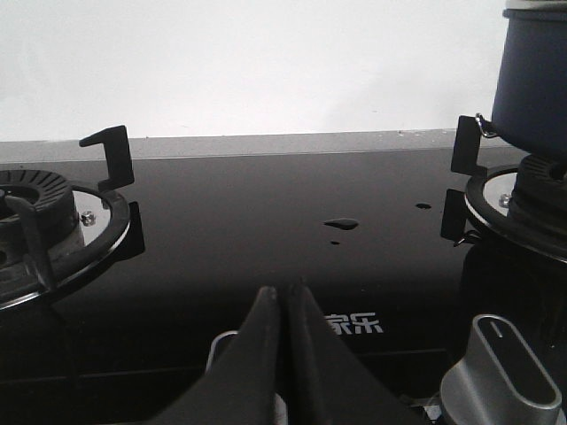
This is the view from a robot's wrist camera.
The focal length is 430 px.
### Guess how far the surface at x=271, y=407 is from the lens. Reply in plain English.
The camera is 2.6 inches from the surface at x=271, y=407.

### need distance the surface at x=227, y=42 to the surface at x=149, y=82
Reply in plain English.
My estimate is 4.1 inches.

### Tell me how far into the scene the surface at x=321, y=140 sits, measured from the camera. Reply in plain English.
21.0 inches, roughly.

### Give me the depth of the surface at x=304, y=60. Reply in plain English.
It's about 20.7 inches away.

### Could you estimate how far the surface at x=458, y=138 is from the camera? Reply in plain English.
Approximately 14.8 inches.

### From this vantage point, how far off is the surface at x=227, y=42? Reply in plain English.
The depth is 20.1 inches.

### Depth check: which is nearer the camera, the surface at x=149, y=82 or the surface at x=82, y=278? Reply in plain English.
The surface at x=82, y=278 is in front.

